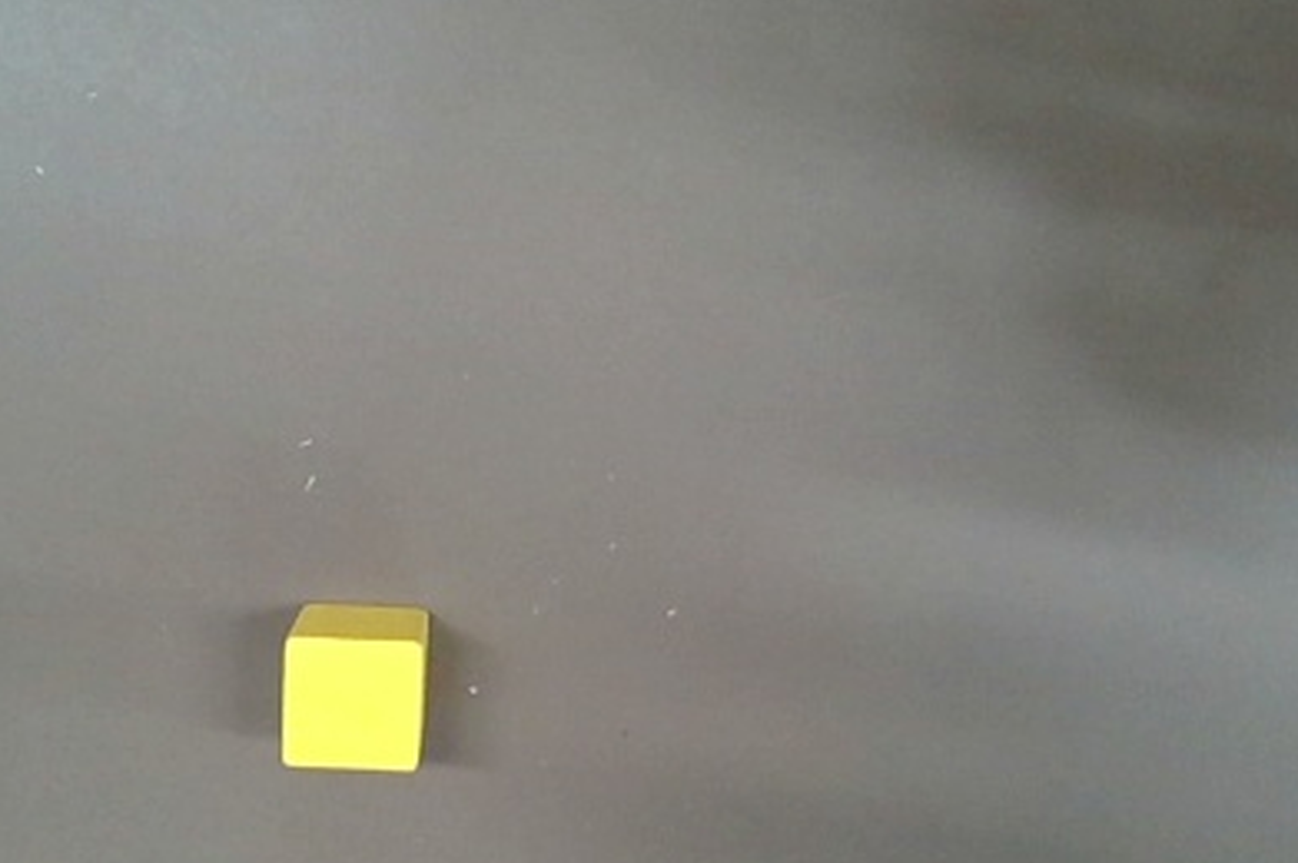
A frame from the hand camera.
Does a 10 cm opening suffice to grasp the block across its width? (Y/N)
Y
